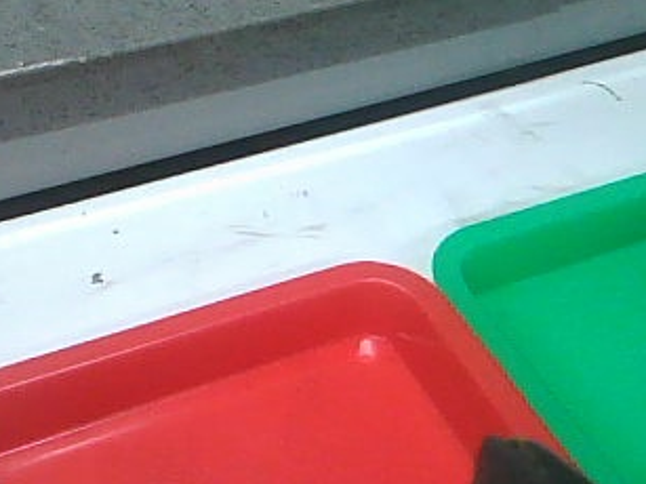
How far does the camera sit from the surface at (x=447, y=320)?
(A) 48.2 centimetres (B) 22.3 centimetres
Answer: A
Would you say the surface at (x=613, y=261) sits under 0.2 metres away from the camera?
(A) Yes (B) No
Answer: B
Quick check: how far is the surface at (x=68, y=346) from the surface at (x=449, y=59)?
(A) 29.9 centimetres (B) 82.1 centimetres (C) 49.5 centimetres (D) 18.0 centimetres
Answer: A
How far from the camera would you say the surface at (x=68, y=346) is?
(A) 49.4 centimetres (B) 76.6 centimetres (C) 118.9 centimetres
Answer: A
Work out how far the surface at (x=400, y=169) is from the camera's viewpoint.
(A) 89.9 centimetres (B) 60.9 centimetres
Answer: B
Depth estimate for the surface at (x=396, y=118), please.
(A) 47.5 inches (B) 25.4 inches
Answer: B
